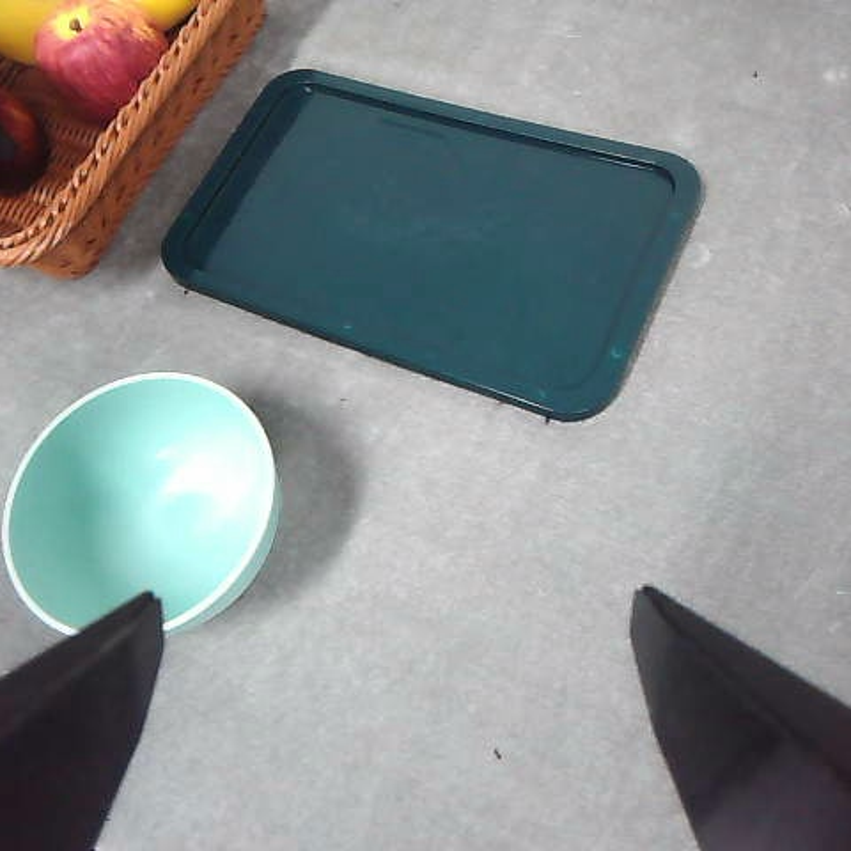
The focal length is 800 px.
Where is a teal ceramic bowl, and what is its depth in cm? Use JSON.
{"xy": [142, 502], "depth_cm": 39.8}
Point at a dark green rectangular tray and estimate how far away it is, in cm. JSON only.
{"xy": [437, 231], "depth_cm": 43.7}
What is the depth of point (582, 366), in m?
0.39
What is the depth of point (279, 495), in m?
0.34
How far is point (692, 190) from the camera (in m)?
0.41
